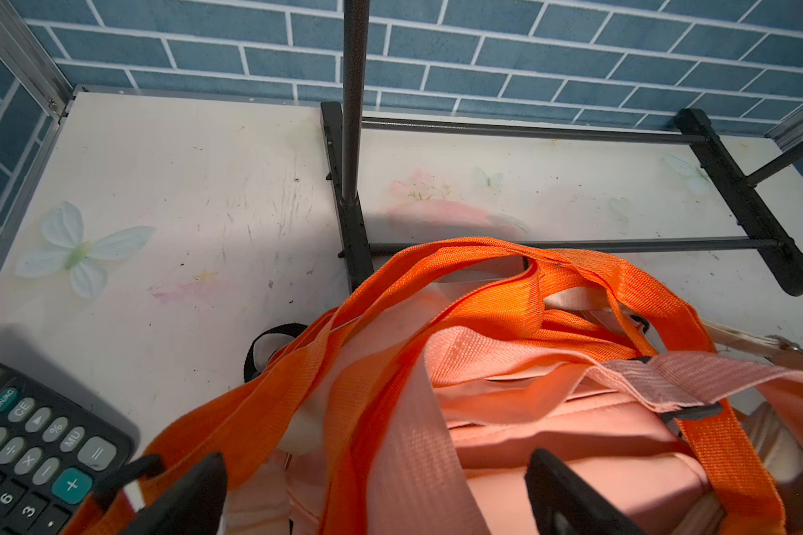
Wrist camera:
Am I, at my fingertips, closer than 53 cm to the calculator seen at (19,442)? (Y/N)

Y

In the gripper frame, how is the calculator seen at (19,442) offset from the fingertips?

left 25.8 cm; down 10.9 cm; forward 8.6 cm

